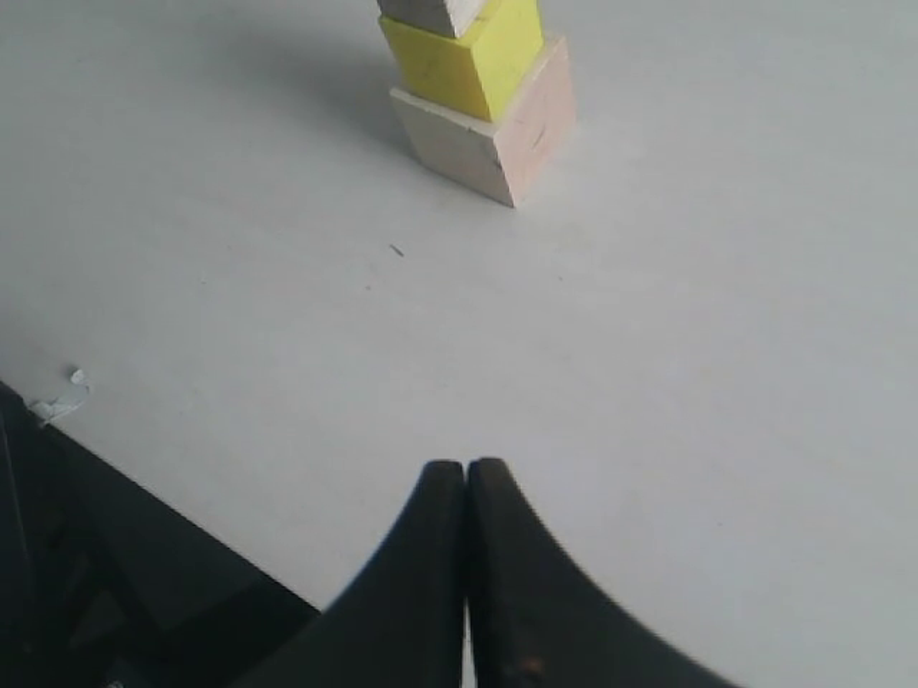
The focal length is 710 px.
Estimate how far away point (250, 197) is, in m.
0.533
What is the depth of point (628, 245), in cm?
44.3
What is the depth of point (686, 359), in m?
0.407
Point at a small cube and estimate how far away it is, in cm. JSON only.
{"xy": [498, 158], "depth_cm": 42.1}
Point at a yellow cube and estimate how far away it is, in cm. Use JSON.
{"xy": [474, 72], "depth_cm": 37.0}
